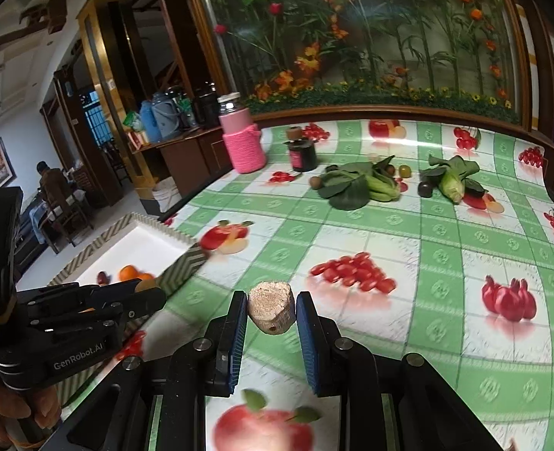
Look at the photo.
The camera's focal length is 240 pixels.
Prompt: Let me know the depth of pixel (x=97, y=177). I need it in cm. A rough figure will do.
Response: Approx. 280 centimetres.

Prompt: which is deeper pixel (x=224, y=70) or pixel (x=223, y=187)
Response: Pixel (x=224, y=70).

Prompt: distance from camera to pixel (x=216, y=130) in cm? A rough figure will do.
Response: Approx. 140 centimetres.

Prompt: How far into the scene is pixel (x=412, y=132), counting from the camera in cm? A rough figure will do.
Response: Approx. 44 centimetres.

Prompt: Tell me the distance between the camera and pixel (x=274, y=69). I need it in cm. A rough figure will do.
Response: Approx. 115 centimetres.

Prompt: Depth of pixel (x=218, y=87) from the viewer in cm? A rough figure will do.
Response: Approx. 127 centimetres.

